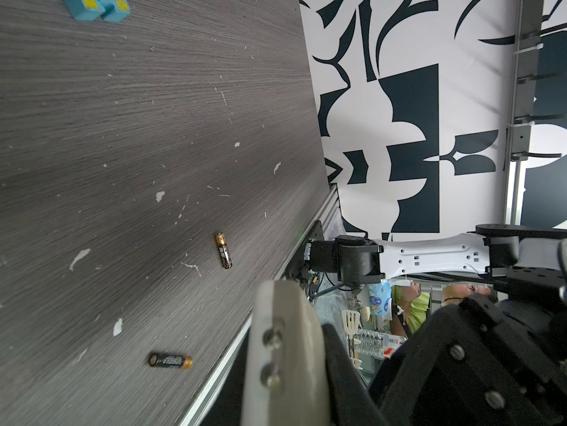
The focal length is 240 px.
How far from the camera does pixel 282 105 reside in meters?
0.458

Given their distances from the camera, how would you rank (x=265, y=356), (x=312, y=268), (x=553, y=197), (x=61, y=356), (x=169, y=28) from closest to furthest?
(x=265, y=356) → (x=61, y=356) → (x=169, y=28) → (x=312, y=268) → (x=553, y=197)

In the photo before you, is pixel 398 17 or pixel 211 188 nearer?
pixel 211 188

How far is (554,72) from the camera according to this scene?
0.444m

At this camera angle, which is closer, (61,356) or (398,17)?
(61,356)

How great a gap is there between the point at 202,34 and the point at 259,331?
32.5 centimetres

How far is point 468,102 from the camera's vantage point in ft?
1.779

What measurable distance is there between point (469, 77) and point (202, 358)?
72.2cm

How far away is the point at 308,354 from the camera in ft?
0.212

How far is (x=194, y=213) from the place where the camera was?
262 millimetres

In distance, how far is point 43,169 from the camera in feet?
0.510

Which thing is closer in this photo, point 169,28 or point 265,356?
point 265,356

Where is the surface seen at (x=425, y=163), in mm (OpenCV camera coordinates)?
(385, -126, 632)

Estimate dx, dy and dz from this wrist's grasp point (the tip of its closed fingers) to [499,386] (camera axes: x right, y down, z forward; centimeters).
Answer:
(10.4, 3.2, 2.1)

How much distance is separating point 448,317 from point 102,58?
29.5 centimetres

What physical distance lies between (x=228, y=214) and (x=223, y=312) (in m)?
0.114

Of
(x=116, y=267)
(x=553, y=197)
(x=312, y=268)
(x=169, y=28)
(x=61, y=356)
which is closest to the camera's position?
(x=61, y=356)

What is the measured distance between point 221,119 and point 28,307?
0.781 ft

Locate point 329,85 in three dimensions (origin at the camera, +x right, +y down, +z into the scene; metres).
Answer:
(0.129, -0.334, 0.649)

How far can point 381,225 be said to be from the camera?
75.4 centimetres

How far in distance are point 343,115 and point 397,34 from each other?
0.207 metres

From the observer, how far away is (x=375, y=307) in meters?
0.819

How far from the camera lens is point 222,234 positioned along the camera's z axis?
0.295 metres

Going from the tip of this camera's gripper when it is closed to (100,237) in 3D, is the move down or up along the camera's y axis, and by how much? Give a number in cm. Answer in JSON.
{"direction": "up", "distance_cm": 3.0}

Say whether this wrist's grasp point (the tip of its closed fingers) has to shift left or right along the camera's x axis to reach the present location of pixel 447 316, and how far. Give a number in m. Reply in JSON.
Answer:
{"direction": "right", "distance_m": 0.094}

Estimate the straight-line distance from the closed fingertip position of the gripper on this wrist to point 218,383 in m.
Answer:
0.250

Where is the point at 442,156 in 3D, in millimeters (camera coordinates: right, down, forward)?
(416, -140, 609)
